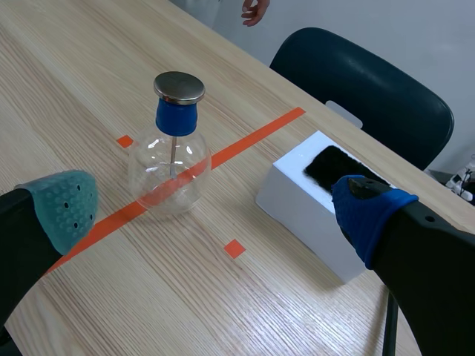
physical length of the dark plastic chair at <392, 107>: 42.8 cm
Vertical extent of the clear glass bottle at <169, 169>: 15.6 cm
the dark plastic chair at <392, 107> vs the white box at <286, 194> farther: The dark plastic chair
